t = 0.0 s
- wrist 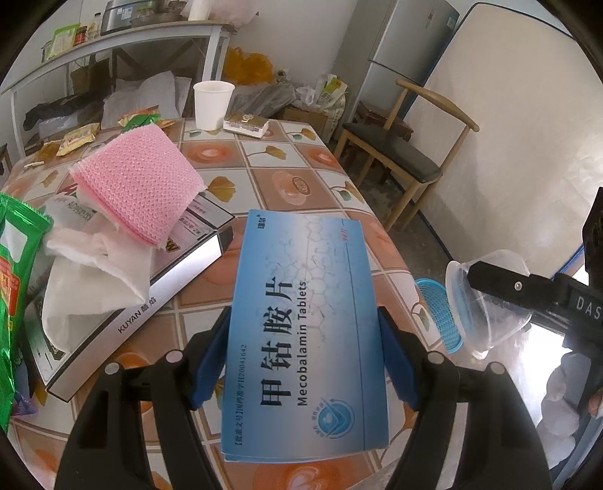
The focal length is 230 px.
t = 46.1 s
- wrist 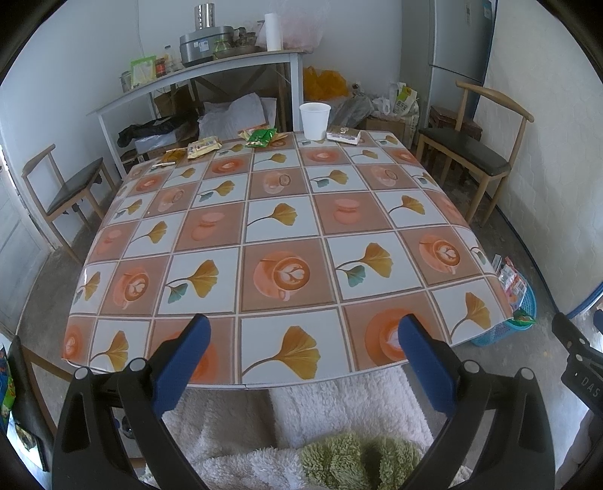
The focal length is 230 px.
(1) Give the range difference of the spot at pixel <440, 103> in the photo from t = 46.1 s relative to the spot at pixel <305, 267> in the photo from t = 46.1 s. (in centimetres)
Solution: About 100.7 cm further away.
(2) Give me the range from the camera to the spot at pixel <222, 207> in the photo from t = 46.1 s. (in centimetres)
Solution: Close to 34.3 cm.
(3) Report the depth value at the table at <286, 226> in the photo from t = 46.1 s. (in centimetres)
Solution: It's roughly 30.7 cm from the lens.
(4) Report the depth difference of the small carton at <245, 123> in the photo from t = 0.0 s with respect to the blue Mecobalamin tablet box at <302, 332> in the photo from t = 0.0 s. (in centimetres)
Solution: by 26.7 cm
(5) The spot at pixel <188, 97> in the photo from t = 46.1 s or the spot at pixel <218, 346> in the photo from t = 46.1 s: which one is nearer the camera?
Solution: The spot at pixel <218, 346> in the photo from t = 46.1 s.
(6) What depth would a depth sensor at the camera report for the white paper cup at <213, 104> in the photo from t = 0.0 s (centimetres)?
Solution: It's 31.8 cm away.
